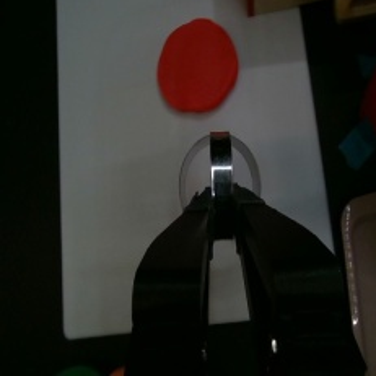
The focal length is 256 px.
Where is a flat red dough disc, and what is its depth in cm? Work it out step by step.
Position in the image: (199, 65)
Opposite edges: (158, 65), (238, 65)
Size in the image = 238 - 158 = 80 px
Actual size ≈ 8.0 cm
Distance = focal length × actual size / size in the image = 256 × 8.0 / 80 = 25.6 cm
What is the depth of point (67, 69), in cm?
28.0
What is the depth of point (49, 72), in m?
0.28
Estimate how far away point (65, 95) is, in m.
0.28
